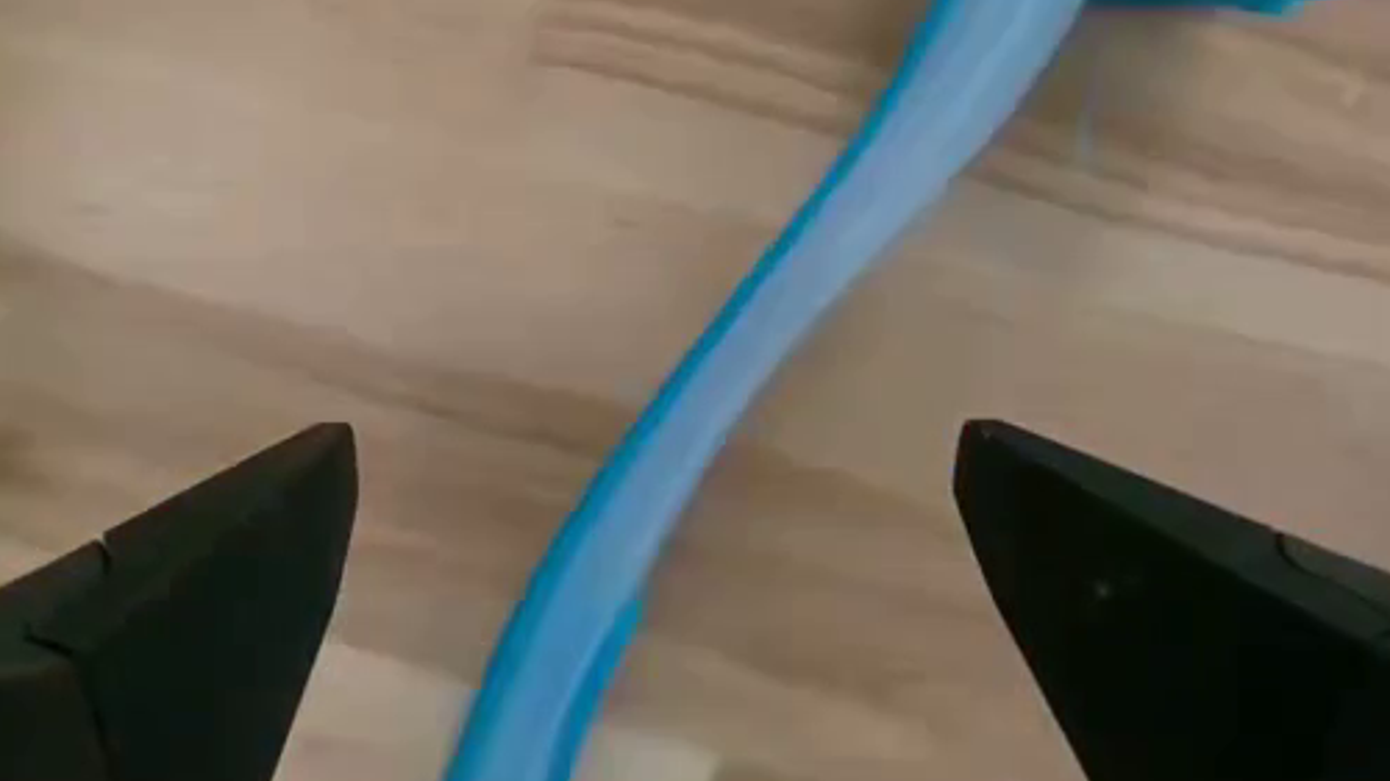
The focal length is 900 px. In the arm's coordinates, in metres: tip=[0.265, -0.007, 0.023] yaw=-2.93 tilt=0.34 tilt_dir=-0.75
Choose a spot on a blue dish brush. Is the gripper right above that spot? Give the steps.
Blue dish brush: pixel (793, 329)
Where the gripper would land: (690, 410)
Offset right in the picture ≈ 0.015 m
Offset up in the picture ≈ 0.012 m
Picture right, in the arm's axes = (cos(yaw), sin(yaw)) = (cos(-2.93), sin(-2.93)) = (-0.978, -0.210)
Picture up, in the arm's axes = (-sin(yaw), cos(yaw)) = (0.210, -0.978)
Move = offset right × picture right + offset up × picture up = 0.015 × (-0.978, -0.210) + 0.012 × (0.210, -0.978) = (-0.012, -0.015) m
New position = tip + move = (0.265, -0.007) + (-0.012, -0.015) = (0.253, -0.022) m
Distance to move = √((-0.012)² + (-0.015)²) = 0.019 m
Lined up (within 0.02 m)? 0.019 < 0.02, so yes
